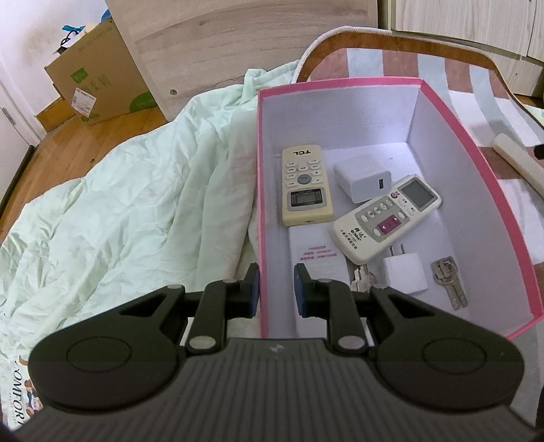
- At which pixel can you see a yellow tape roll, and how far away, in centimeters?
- The camera can't see the yellow tape roll from here.
- Find a cardboard box and give the pixel.
- (491, 182)
